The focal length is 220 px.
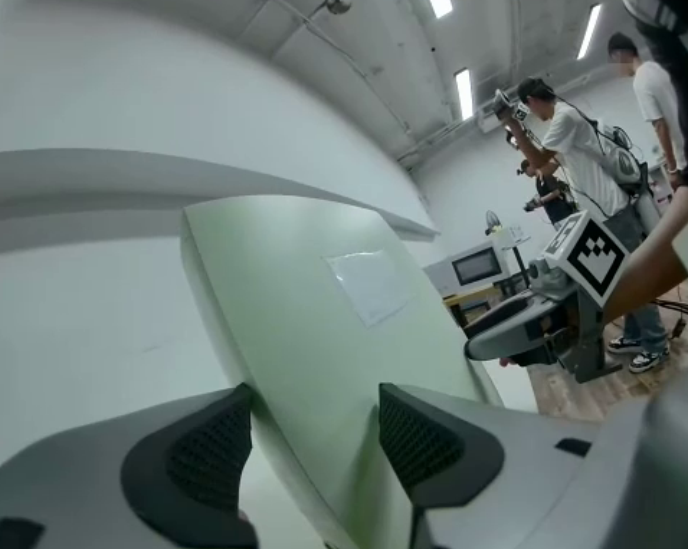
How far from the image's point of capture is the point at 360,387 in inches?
4.63

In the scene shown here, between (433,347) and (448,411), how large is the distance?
0.333ft

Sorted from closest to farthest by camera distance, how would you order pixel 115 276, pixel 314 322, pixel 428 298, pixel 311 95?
pixel 314 322 < pixel 428 298 < pixel 115 276 < pixel 311 95

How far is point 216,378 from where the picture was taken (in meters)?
0.453

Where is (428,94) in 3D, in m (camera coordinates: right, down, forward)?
(1.470, -2.955, 2.915)

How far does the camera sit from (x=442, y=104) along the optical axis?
3.242m

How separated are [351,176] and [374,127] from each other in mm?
2451

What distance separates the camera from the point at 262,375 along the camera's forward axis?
3.83 inches

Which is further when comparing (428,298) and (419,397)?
(428,298)

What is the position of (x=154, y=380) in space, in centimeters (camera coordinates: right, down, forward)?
(-40.7, 23.6, 33.8)

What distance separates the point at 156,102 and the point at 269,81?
106.9 cm

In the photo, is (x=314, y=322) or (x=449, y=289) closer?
(x=314, y=322)

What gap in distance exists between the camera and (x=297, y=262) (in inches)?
5.19

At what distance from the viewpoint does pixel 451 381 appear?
163 mm

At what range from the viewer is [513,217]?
3.953m

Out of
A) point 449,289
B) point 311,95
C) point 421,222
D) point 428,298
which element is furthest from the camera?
point 421,222

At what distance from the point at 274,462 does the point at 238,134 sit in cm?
88.9

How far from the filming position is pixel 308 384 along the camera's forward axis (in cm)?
10.5

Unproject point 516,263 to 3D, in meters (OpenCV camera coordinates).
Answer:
(3.155, -0.200, 3.508)

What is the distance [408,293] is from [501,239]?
3605 mm

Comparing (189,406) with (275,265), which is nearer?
(189,406)

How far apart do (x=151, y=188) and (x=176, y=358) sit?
1.587 feet

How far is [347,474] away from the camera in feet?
0.298
